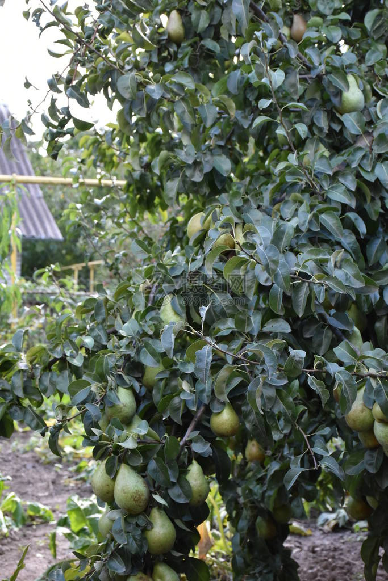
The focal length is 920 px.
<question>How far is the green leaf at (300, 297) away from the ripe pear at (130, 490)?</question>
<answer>Approximately 0.48 m.</answer>
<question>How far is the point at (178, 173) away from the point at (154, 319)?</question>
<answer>Approximately 0.54 m.</answer>
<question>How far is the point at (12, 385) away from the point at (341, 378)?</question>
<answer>Approximately 0.73 m.</answer>
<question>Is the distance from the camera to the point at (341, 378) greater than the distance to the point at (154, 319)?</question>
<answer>no</answer>
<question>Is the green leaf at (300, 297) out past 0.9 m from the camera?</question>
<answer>yes</answer>
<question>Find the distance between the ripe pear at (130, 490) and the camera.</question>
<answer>Roughly 1.71 m from the viewpoint.</answer>
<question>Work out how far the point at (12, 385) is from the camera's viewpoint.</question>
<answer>It's roughly 1.95 m from the lens.</answer>
